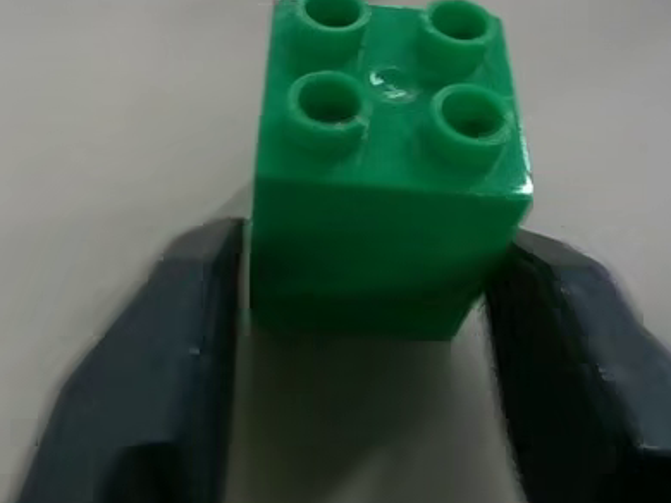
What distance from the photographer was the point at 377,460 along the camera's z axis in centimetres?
9.4

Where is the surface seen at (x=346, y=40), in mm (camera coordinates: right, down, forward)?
(1, -27, 86)

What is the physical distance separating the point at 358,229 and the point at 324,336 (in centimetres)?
2.1

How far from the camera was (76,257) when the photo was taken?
109 millimetres

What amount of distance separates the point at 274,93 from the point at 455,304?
0.041 metres

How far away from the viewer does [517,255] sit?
0.089 m

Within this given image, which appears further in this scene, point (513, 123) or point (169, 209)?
point (169, 209)

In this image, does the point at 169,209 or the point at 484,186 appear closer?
the point at 484,186

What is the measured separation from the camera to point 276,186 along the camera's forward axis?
8.0cm

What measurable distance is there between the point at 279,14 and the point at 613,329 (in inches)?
2.37

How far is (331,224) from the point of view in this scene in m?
0.085

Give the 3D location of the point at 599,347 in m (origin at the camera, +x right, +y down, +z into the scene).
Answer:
(0.026, 0.009, 0.069)

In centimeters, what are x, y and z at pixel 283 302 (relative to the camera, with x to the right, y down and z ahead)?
(-0.8, 0.7, 10.1)

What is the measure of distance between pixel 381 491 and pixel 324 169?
0.044m

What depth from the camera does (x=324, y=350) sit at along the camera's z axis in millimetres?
99

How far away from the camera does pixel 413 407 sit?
9.6cm

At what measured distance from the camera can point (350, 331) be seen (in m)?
0.099

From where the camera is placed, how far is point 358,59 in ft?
0.296

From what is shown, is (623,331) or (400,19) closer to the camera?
(623,331)
